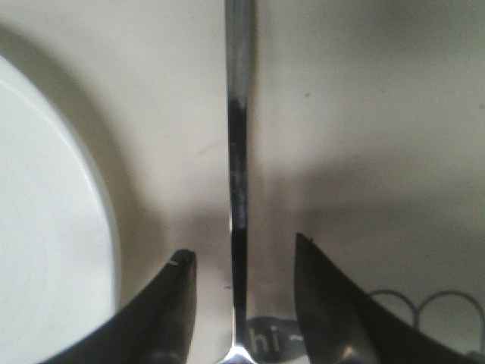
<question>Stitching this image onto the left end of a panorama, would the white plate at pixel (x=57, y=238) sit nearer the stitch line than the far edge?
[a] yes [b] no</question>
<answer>b</answer>
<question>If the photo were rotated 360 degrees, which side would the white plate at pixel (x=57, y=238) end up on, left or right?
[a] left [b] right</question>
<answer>a</answer>
